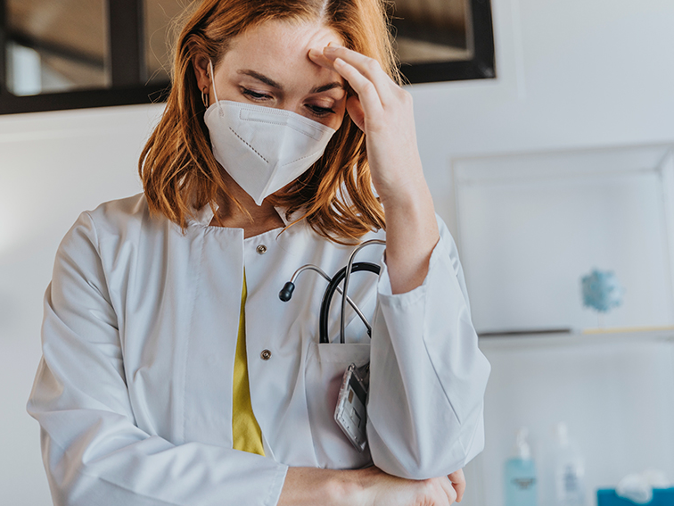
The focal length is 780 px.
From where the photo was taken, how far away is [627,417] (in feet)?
7.62

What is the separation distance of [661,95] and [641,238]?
0.45 metres

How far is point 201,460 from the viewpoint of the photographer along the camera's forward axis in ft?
3.45

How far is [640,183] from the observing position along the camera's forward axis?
2.38m

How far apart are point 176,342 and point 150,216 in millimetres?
232

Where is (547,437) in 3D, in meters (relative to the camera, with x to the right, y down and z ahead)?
(0.63, 0.55, 2.33)

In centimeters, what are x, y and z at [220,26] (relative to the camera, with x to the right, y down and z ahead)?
(-18, -35, 119)

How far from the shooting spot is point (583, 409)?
7.68 ft

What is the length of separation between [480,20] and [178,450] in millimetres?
1916

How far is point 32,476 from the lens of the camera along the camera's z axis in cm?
247

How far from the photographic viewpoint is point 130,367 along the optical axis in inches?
44.8

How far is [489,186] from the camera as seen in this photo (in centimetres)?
243

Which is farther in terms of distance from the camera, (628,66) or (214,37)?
(628,66)

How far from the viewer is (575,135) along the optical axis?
2.42 metres

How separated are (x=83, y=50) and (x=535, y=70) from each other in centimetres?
157

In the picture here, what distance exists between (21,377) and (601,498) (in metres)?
1.79

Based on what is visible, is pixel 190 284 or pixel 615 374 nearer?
pixel 190 284

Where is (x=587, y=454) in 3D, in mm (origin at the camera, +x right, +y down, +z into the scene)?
(746, 601, 2331)

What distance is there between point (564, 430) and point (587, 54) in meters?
1.16

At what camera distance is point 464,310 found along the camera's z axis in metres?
1.08

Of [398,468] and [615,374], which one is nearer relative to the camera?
[398,468]
